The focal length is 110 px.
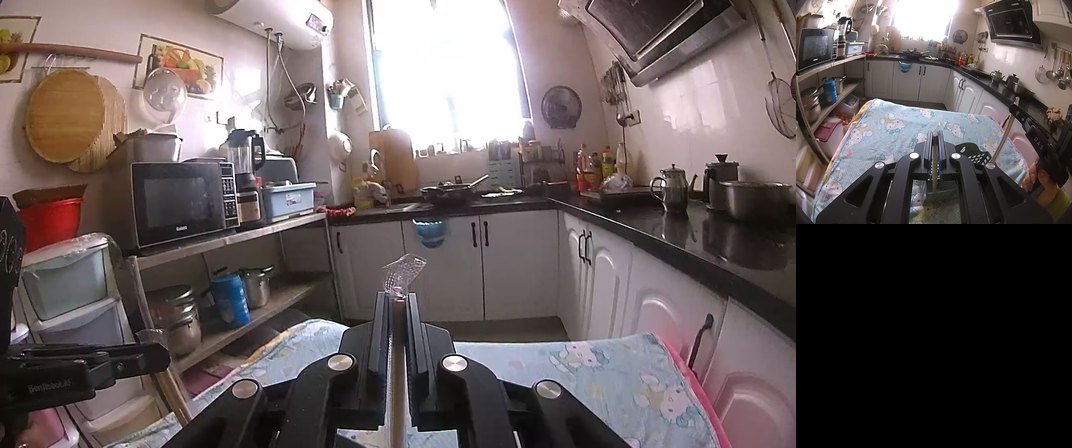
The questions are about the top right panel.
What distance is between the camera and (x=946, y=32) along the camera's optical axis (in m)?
1.743

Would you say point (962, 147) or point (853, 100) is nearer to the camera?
point (962, 147)

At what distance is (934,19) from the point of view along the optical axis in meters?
1.584

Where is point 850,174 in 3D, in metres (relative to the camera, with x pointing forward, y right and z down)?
(0.214, -0.240, 0.183)

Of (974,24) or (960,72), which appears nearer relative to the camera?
(960,72)

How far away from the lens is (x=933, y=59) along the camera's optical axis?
1.616 metres

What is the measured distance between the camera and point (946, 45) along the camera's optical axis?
1.765 meters

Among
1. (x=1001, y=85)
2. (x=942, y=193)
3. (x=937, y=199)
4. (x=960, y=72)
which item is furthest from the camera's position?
(x=960, y=72)

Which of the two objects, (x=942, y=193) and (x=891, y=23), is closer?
(x=942, y=193)

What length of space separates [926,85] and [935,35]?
1096 millimetres

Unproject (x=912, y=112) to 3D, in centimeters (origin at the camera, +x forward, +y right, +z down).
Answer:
(56.2, -10.9, 0.3)

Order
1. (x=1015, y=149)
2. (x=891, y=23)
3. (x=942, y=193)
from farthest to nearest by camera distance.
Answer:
(x=891, y=23)
(x=1015, y=149)
(x=942, y=193)

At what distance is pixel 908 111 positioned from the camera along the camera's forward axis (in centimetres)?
56.0

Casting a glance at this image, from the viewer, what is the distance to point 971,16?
151.8 centimetres

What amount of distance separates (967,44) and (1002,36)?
910mm

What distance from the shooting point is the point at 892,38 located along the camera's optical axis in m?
1.537

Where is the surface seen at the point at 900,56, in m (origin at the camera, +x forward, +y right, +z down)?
(1.440, -0.490, -0.809)

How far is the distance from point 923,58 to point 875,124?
1451 millimetres

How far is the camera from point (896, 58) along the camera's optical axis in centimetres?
130.6

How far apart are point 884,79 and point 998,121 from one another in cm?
146.8

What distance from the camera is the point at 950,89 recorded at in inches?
61.32

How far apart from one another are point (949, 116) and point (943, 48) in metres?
1.657

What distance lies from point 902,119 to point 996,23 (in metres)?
1.610
